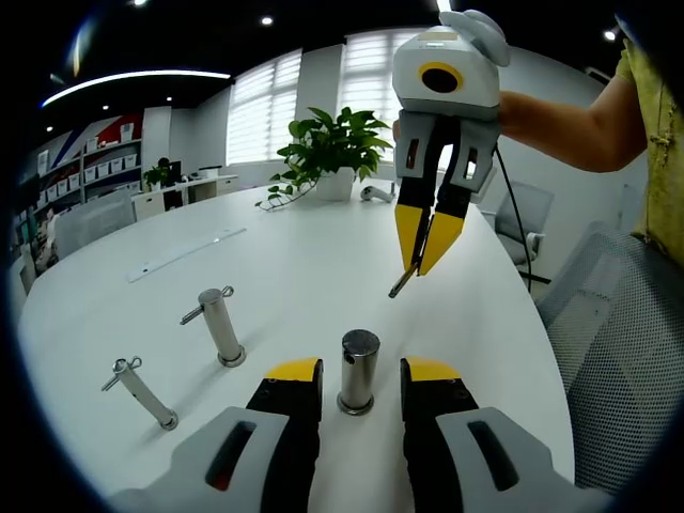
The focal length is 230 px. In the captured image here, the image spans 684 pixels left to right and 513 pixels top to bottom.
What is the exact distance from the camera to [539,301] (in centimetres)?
25.0

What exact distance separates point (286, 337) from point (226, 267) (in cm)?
18.5

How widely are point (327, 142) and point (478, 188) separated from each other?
63.4 cm

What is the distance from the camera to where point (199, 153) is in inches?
140.39

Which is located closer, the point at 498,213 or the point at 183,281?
the point at 183,281

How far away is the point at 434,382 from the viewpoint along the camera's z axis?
0.265 ft

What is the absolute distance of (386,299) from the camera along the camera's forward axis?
25.8cm

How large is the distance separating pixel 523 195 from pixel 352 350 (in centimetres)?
190.2

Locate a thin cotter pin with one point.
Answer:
(400, 283)

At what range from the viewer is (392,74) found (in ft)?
0.371

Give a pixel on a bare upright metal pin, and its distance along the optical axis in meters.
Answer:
(359,359), 0.103 meters

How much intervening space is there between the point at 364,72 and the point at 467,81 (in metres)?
2.760

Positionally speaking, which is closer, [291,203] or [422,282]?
[422,282]

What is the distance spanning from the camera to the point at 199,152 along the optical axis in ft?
11.676

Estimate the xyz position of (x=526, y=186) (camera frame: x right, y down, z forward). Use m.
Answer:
(1.328, -0.584, 1.354)

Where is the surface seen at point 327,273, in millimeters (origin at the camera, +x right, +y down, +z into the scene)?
(-42, 18, 308)

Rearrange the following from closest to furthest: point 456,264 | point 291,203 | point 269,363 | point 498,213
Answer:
point 269,363
point 456,264
point 291,203
point 498,213

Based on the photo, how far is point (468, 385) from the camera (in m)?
0.146

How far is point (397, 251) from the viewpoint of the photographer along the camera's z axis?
0.395m
